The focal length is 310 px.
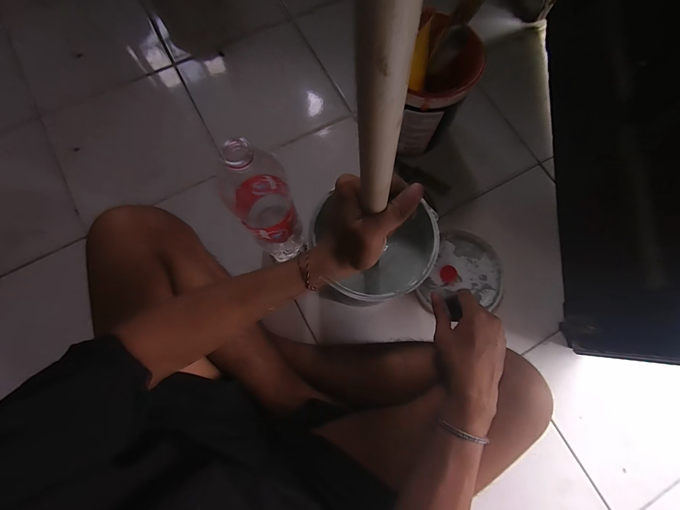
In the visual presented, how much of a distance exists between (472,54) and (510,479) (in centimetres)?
69.1

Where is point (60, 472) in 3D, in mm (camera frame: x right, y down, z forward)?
(-187, 145, 204)

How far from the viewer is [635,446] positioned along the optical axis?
0.523m

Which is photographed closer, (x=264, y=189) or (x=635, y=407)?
(x=264, y=189)

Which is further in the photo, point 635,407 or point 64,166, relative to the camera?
point 64,166

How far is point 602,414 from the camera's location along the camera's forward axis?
0.527 metres

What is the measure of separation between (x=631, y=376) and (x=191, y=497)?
0.708 metres

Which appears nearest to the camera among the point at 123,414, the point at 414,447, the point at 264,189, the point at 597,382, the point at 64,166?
the point at 123,414

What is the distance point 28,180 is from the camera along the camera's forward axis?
2.296 feet

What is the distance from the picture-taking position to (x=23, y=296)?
1.845ft

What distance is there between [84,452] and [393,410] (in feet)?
1.050

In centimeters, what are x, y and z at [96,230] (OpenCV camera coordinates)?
(-30.8, -3.1, 38.6)

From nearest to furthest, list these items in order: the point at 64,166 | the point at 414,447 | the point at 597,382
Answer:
the point at 414,447, the point at 597,382, the point at 64,166

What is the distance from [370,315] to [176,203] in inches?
17.55

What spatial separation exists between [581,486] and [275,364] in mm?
549

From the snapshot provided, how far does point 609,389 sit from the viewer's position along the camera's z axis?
1.764 ft

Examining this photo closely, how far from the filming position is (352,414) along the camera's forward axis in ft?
1.407

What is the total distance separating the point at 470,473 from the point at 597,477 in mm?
378

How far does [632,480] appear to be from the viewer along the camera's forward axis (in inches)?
20.12

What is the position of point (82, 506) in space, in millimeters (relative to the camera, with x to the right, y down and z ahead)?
(-168, 164, 200)

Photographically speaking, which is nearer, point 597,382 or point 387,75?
point 387,75

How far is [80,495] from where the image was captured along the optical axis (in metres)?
0.204

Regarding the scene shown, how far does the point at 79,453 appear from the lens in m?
0.221
